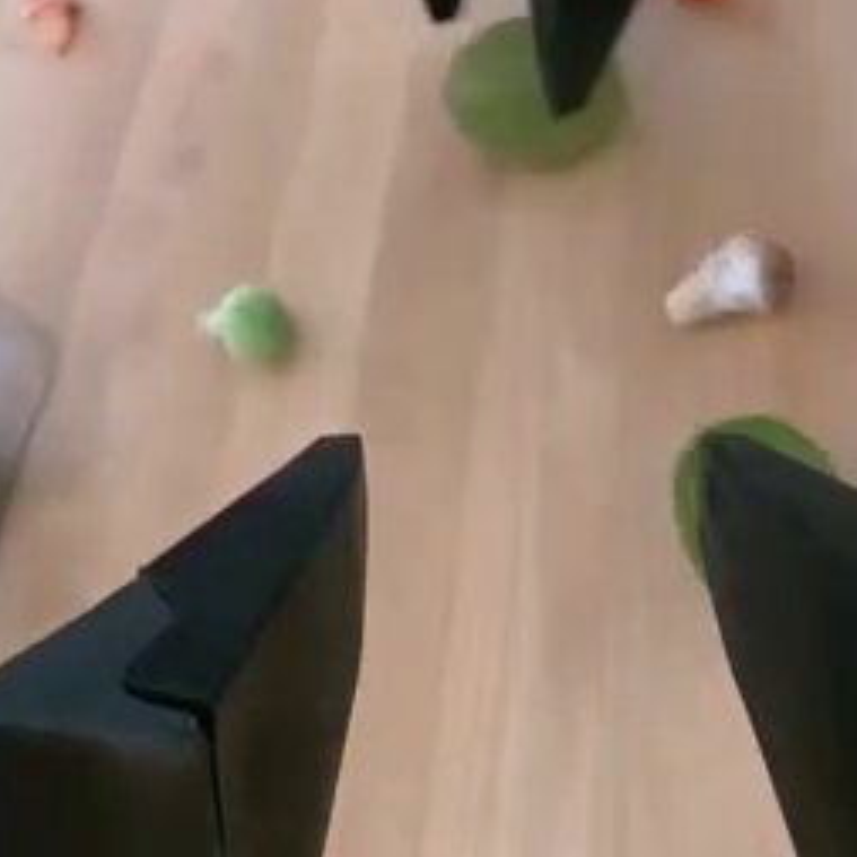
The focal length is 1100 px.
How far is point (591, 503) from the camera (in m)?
0.32
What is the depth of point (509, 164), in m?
0.40
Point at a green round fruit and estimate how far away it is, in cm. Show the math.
Pixel: (509, 127)
Edge pixels: (451, 63), (609, 142)
Size in the image = sqrt((609 - 451)^2 + (142 - 63)^2) = 177 px
Physical size: about 6.0 cm
Depth = focal length * physical size / size in the image = 1100 * 6.0 / 177 = 37.3 cm
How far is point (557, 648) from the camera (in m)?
0.31
